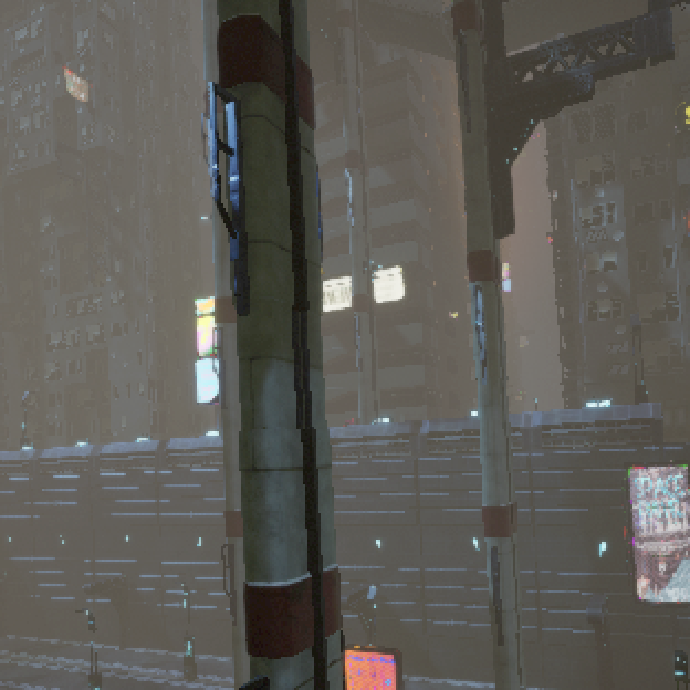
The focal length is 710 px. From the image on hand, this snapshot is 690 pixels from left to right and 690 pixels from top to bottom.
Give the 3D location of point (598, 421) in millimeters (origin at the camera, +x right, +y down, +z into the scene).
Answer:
(12377, 4049, 36185)

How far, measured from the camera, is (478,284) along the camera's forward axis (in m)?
26.0

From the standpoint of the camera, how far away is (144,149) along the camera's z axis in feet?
229

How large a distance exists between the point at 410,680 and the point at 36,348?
52518 mm

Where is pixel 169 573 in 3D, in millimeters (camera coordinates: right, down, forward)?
(-11752, 15290, 44482)

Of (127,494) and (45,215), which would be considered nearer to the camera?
(127,494)

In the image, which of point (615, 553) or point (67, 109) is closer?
point (615, 553)

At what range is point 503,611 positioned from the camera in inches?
946

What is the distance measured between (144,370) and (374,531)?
33.7 meters

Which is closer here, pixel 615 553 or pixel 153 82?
pixel 615 553

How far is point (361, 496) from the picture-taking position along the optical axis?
3992 centimetres

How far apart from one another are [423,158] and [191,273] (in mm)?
28135

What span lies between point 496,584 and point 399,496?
1520 centimetres

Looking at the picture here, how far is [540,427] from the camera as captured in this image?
37.1 m

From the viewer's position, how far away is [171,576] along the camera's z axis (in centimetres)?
4445

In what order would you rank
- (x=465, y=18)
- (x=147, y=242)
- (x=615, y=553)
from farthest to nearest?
1. (x=147, y=242)
2. (x=615, y=553)
3. (x=465, y=18)

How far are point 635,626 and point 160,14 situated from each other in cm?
7226

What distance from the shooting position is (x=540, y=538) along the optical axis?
118 ft

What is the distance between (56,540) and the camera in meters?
48.9

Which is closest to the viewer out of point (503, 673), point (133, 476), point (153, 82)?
point (503, 673)

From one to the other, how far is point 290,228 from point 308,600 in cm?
617

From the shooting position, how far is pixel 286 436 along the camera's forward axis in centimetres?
1109

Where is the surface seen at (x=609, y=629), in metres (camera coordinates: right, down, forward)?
(12.56, 13.81, 33.72)
